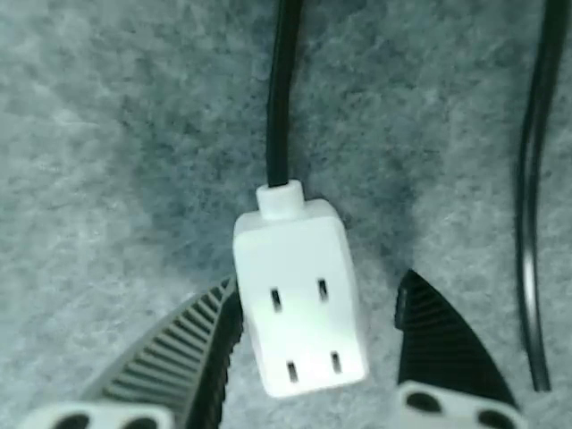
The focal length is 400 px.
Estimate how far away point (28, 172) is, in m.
0.10
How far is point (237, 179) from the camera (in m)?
0.11
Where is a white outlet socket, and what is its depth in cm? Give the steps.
Position in the image: (298, 304)
Endpoints: (278, 188), (318, 390)
Size in pixels = √((318 - 278)² + (390 - 188)²) = 206 px
True size ≈ 5.6 cm
Distance = focal length · true size / size in pixels = 400 · 5.6 / 206 = 10.9 cm
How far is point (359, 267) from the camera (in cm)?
12.3
